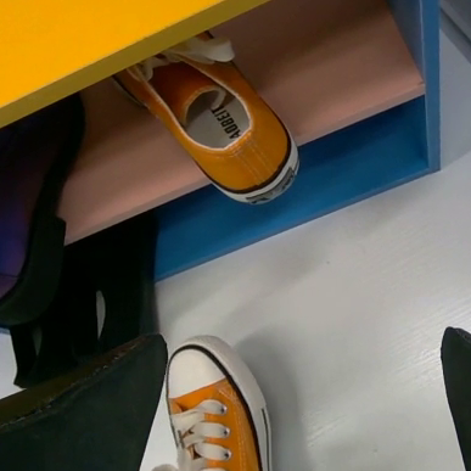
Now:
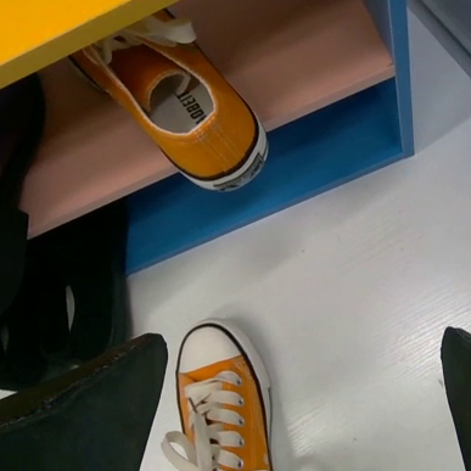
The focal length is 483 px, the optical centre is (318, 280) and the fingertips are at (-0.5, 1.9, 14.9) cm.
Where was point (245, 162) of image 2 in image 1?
[277, 176]
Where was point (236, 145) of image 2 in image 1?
[270, 160]
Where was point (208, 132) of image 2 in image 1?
[243, 147]
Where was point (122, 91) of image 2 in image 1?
[161, 106]
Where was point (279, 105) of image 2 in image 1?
[310, 121]
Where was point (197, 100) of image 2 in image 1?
[231, 115]
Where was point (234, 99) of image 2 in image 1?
[268, 115]
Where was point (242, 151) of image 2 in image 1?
[275, 166]
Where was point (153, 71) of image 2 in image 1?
[191, 87]
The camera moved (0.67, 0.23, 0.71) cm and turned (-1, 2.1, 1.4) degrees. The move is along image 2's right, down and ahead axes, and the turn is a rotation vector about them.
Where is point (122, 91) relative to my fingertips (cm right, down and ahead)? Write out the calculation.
In image 1: (161, 106)
Lens distortion: small
Corrected for the turn = (161, 106) rotated by (1, -2.1, -1.4) degrees = (136, 98)
Disparity in x = 136 − 122 = 14 px
Pixels from centre = 136 − 318 = -182 px
Depth = (focal length × move right − pixels from centre × move ahead) ÷ disparity = (483 × 0.67 − (-182) × 0.71) ÷ 14 = (323.61 − (-129.22)) ÷ 14 = 452.83 ÷ 14 = 32.3 cm
Right of the camera ≈ -13.3 cm
Down from the camera ≈ -12.8 cm
From the fingertips = (right, down, depth) − fingertips = (-13.3, -12.8, 32.3) − (-0.5, 1.9, 14.9) = (-12.8, -14.7, 17.4) cm
Would the fingertips close on that exact spot? no
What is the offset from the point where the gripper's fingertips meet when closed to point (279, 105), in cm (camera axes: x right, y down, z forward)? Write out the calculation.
In image 1: (310, 121)
Lens distortion: small
Corrected for the turn = (310, 121) rotated by (1, -2.1, -1.4) degrees = (288, 112)
Disparity in x = 288 − 279 = 9 px, too small to triangulate
Estimated depth ≈ 35.6 cm
Right of the camera = (x − centre x) × depth ÷ focal length = (279 − 318) × 35.6 ÷ 483 = -2.9 cm
Down from the camera = (y − centre y) × depth ÷ focal length = (105 − 280) × 35.6 ÷ 483 = -12.9 cm
From the fingertips = (right, down, depth) − fingertips = (-2.9, -12.9, 35.6) − (-0.5, 1.9, 14.9) = (-2.4, -14.8, 20.7) cm
Would the fingertips close on that exact spot? no
